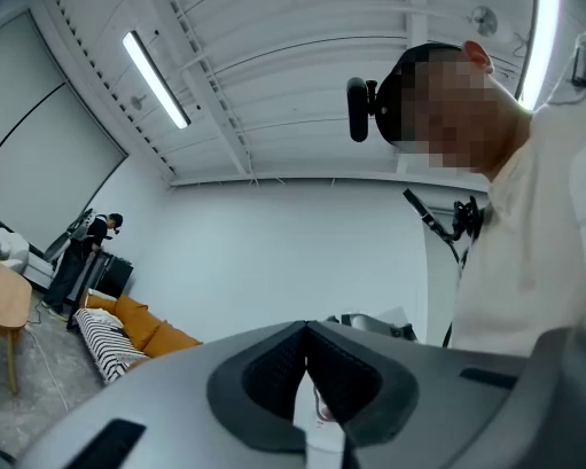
Depth reading at pixel (426, 161)? -> 1.51 metres
What's the front-to-back distance from pixel (375, 159) to pixel (141, 208), relative to the camera? -> 0.77 metres
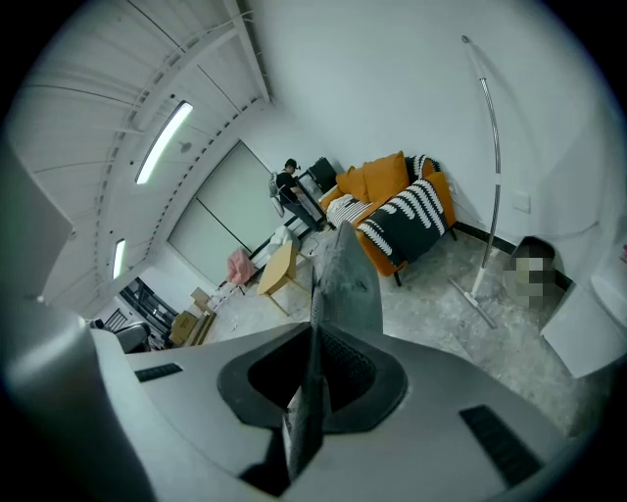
Depth reading at pixel (179, 279)? -> 3.73 metres
What's the front-to-back distance from pixel (379, 129) to pixel (237, 293), relative to the camera? -> 2.79 metres
